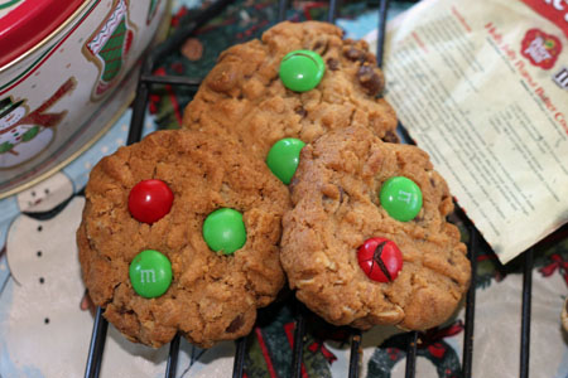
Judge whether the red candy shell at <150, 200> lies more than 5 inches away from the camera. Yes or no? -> yes
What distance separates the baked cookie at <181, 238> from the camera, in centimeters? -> 27.5 centimeters, roughly.
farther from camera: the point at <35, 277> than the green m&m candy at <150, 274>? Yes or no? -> yes
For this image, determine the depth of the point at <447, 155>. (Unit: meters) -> The depth is 0.317 meters.
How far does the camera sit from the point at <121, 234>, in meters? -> Looks like 0.277 meters.
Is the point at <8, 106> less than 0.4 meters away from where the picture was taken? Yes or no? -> yes
